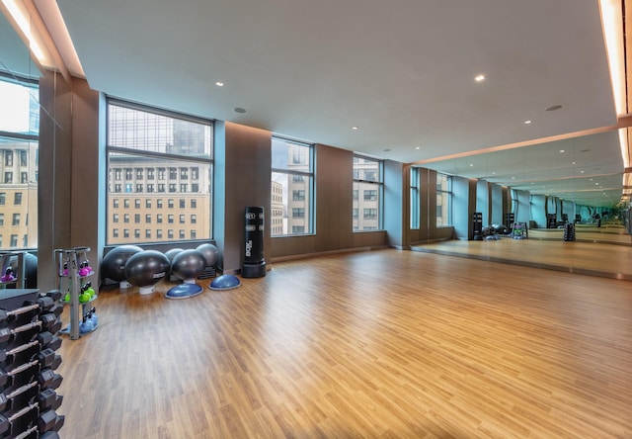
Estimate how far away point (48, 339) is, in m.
1.37
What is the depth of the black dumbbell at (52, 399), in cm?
131.3
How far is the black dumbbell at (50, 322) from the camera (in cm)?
140.0
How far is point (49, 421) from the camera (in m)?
1.30
